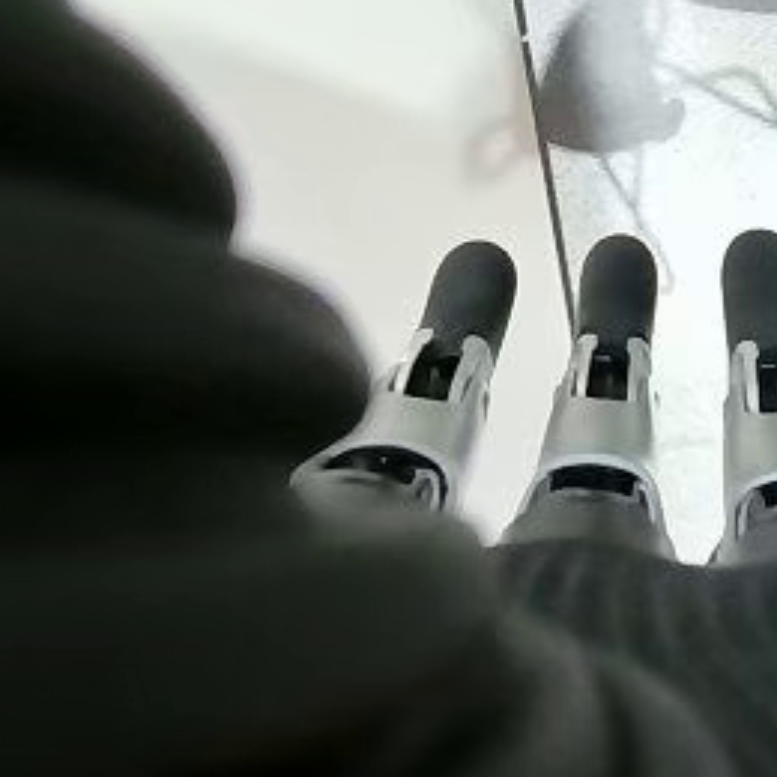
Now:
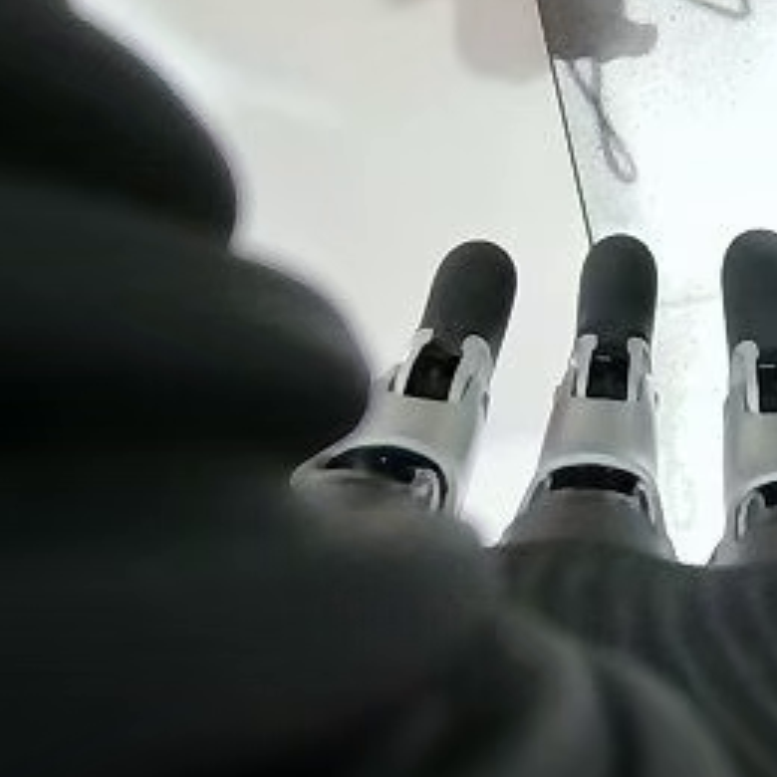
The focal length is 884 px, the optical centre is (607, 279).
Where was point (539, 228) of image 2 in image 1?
[521, 363]
